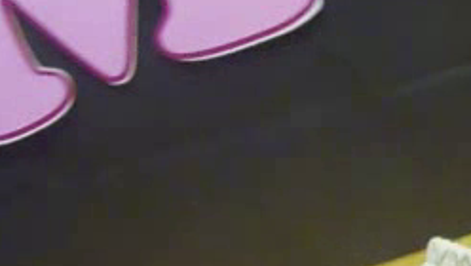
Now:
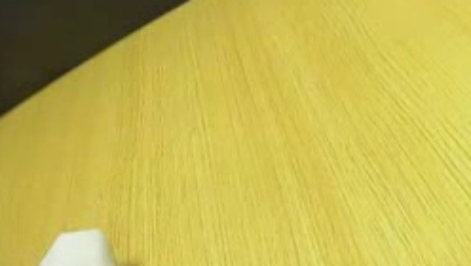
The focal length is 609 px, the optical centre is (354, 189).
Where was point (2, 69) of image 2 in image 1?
out of view
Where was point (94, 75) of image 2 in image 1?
out of view
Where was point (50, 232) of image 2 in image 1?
out of view
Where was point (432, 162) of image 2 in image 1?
out of view
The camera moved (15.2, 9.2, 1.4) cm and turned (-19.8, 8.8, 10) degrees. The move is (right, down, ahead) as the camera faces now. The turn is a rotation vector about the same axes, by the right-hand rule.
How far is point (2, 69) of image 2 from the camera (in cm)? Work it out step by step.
In image 1: out of view, so can't triangulate
Depth ≈ 65.9 cm
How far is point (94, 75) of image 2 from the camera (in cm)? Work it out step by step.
In image 1: out of view, so can't triangulate
Depth ≈ 66.7 cm
